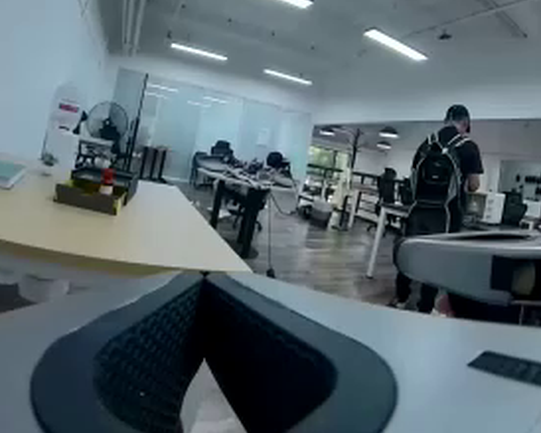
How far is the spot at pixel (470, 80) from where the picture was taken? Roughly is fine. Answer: Around 469 cm.
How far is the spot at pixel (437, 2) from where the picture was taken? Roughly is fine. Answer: Around 357 cm.
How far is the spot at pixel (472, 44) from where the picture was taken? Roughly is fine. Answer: Around 454 cm.
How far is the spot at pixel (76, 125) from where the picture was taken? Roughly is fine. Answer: Around 240 cm.
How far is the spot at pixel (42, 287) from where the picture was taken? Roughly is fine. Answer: Around 134 cm.
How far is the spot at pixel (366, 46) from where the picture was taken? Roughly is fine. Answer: Around 546 cm.
